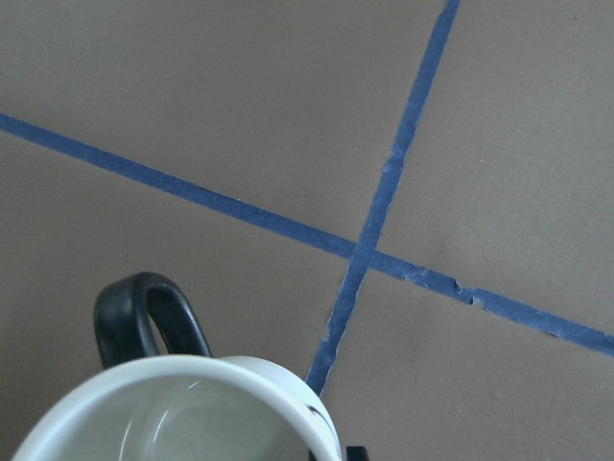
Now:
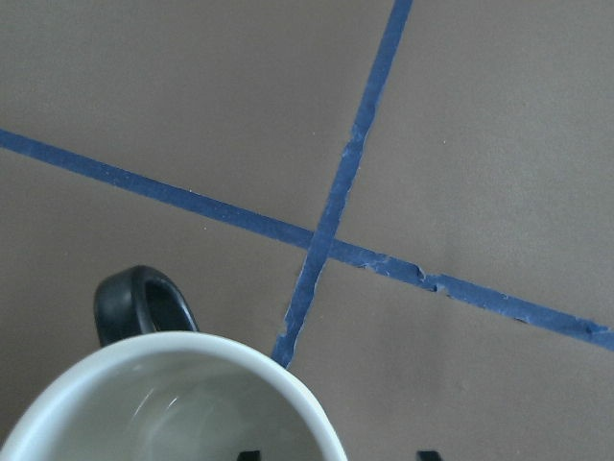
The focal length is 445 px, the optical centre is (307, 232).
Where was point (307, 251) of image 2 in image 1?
[349, 261]
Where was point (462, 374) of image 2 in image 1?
[496, 383]
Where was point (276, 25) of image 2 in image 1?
[321, 43]
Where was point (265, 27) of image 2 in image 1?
[310, 45]
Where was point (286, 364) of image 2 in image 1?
[328, 368]
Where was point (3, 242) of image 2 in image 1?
[59, 242]
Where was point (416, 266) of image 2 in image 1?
[453, 279]
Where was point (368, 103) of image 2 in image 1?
[409, 121]
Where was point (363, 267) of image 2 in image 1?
[402, 278]
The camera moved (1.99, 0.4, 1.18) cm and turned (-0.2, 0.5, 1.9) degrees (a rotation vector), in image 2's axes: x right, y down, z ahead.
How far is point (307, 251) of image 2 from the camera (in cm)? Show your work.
Match in image 1: (349, 261)
Lens distortion: small
Corrected for the turn = (349, 261) rotated by (0.2, -0.5, -1.9) degrees = (346, 258)
Parallax in x = 346 - 307 = 39 px
Pixels from centre = 346 - 307 = 39 px
Depth = (focal length × move right - pixels from centre × move ahead) / parallax = (445 × 1.99 - 39 × 1.18) / 39 = (885.55 - 46.02) / 39 = 839.53 / 39 = 21.5 cm
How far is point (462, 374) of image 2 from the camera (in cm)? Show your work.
Match in image 1: (496, 383)
Lens distortion: small
Corrected for the turn = (496, 383) rotated by (0.2, -0.5, -1.9) degrees = (496, 374)
Parallax in x = 496 - 462 = 34 px
Pixels from centre = 496 - 307 = 189 px
Depth = (focal length × move right - pixels from centre × move ahead) / parallax = (445 × 1.99 - 189 × 1.18) / 34 = (885.55 - 223.02) / 34 = 662.53 / 34 = 19.5 cm
